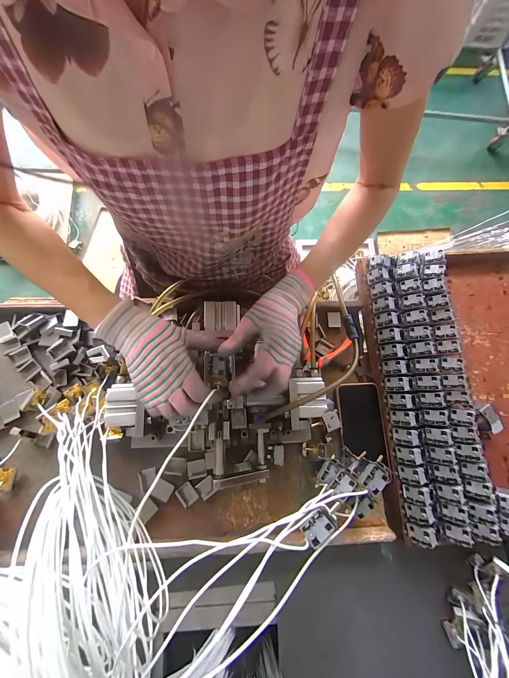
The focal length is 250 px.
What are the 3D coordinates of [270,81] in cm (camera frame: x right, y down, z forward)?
(1.1, -17.8, 17.1)

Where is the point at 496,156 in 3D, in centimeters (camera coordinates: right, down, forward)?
(151.8, -114.6, 155.7)

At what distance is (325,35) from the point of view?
16.6cm

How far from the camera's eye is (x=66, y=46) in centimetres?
15.8

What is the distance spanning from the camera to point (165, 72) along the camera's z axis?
16.3 cm

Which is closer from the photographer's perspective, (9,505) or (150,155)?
(150,155)

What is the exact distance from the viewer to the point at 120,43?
6.11 inches

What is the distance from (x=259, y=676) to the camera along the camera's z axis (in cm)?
39.8

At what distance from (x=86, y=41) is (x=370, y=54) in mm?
197

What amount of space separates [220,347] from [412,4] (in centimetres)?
30.6

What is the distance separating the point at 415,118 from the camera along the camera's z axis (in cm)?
27.5

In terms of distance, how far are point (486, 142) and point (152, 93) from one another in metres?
2.38

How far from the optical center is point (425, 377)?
0.41 m

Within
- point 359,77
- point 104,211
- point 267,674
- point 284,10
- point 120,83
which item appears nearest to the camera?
point 284,10

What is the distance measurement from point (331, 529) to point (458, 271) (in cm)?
57.9

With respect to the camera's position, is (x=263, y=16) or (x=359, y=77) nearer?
(x=263, y=16)

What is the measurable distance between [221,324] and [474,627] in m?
0.60

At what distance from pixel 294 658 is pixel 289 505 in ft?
0.71

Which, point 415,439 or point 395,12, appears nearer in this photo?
point 395,12

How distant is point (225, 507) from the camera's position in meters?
0.40

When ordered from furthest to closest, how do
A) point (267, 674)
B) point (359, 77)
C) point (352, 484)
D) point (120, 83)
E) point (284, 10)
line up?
point (267, 674) > point (352, 484) > point (359, 77) > point (120, 83) > point (284, 10)

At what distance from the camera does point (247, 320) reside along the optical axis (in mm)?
311

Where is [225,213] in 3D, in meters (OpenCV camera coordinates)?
(-0.031, -0.131, 0.258)
